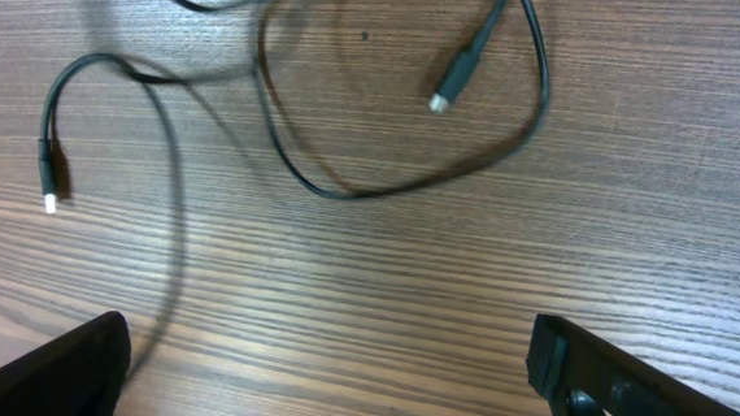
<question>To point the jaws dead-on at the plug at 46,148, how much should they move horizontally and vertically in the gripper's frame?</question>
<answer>left 191 mm, then down 22 mm</answer>
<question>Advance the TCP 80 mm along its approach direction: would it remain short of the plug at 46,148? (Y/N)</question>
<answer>Y</answer>
